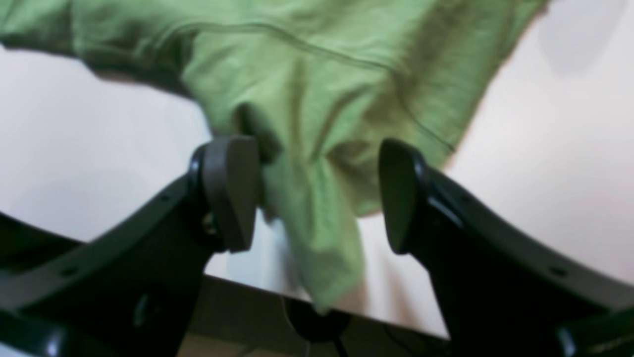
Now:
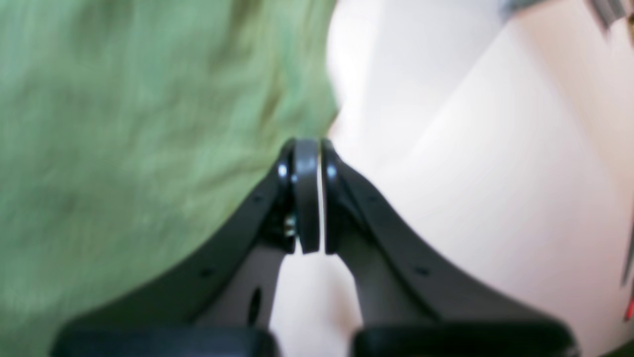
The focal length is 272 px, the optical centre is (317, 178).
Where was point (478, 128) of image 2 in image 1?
out of view
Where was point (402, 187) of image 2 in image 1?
[580, 103]
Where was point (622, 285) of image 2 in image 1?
out of view
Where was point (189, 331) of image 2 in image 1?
on the gripper
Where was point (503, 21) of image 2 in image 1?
out of view
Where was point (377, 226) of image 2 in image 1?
on the gripper
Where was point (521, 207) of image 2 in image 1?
out of view
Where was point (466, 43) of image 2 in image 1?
out of view
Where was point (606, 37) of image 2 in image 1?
out of view
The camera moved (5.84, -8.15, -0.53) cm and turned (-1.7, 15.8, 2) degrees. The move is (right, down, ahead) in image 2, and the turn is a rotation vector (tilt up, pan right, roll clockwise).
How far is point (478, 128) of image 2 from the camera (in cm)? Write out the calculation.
In image 1: out of view, so can't triangulate
Depth by eye ≈ 31.7 cm
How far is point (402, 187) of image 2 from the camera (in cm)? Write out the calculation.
In image 1: (580, 103)
Lens distortion: small
With the camera's turn undone = (580, 103) rotated by (1.7, -15.8, -2) degrees = (462, 103)
Shift in y = 103 - 187 = -84 px
Pixels from centre = 103 - 178 = -75 px
Depth = (focal length * move down - pixels from centre * move ahead) / shift = (272 * (-8.15) - (-75) * (-0.53)) / (-84) = (-2216.8 - 39.75) / (-84) = -2256.55 / (-84) = 26.9 cm
